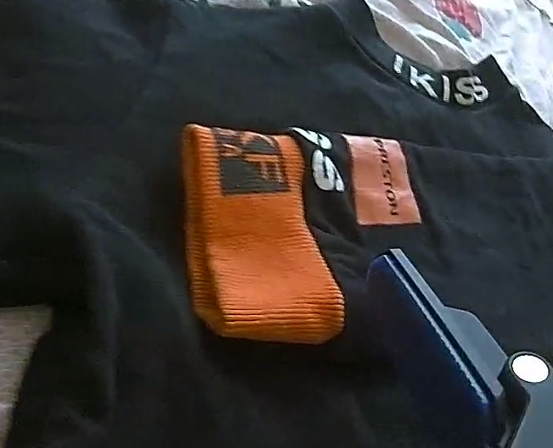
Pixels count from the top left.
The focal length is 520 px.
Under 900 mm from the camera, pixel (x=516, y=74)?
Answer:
Yes.
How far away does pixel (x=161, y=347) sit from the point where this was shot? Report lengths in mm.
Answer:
~157 mm.
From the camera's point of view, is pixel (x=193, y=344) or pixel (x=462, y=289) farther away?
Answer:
Pixel (x=462, y=289).
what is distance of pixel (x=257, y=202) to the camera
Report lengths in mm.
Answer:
~203 mm.
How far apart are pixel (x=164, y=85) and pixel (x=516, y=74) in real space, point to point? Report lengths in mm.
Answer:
~330 mm.
